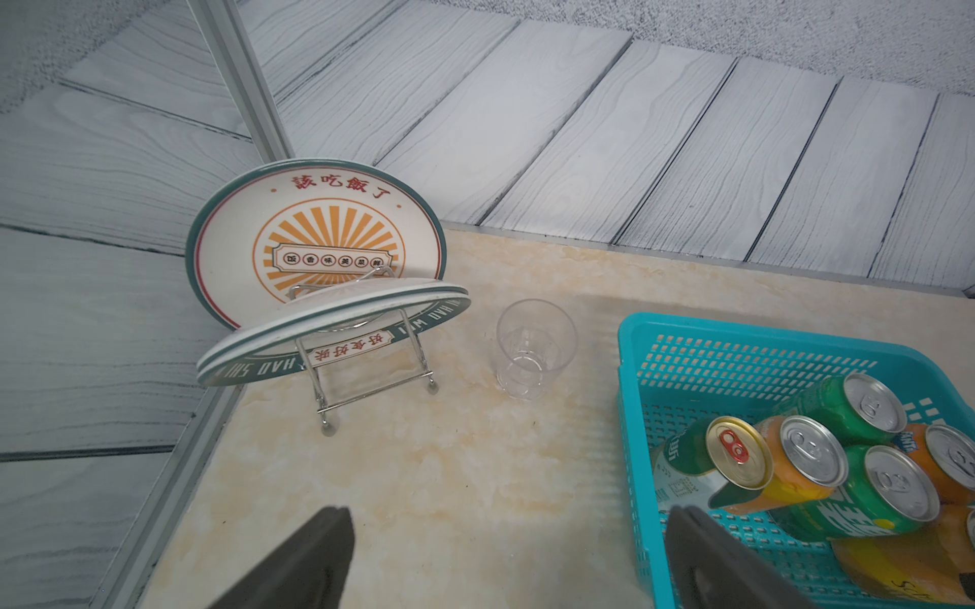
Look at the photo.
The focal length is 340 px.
In this picture, the orange can near (810, 468) is left of the gripper or right?
right
how far ahead along the gripper direction is the orange can near (810, 468)
0.127 meters
